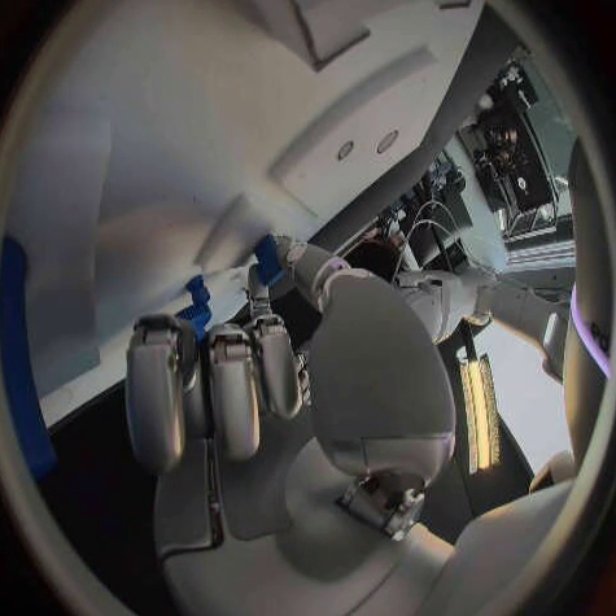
What's the depth to the white task board at column 191, row 140? In inches, please.

~1.5 inches

camera distance: the surface at column 266, row 227 less than the surface at column 164, row 266? (Y/N)

N

Determine whether the surface at column 341, row 130 or the surface at column 183, row 308 is closer to the camera.

The surface at column 341, row 130

Range to the surface at column 232, row 249? In inches, please.

~4.2 inches

Check which of the surface at column 227, row 195 and the surface at column 263, row 235 is farther from the camera.

The surface at column 263, row 235

Using depth, how far is the surface at column 164, row 266 from the white task board at column 191, row 140? In inches, please.

~2.4 inches

